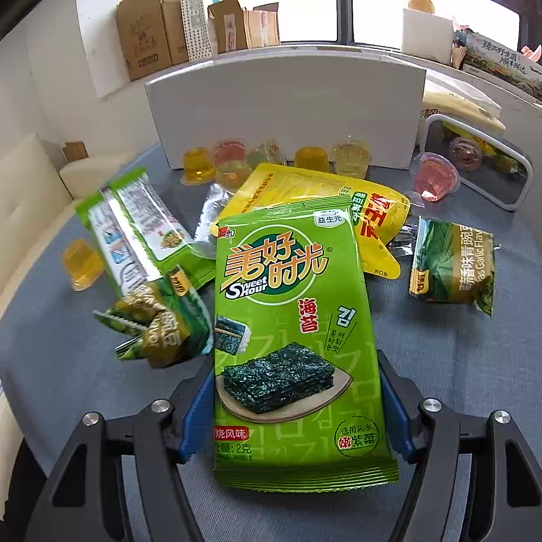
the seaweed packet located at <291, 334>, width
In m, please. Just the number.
0.067
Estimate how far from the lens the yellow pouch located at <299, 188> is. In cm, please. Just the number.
17.8
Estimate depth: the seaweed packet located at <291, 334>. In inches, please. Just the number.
4.1
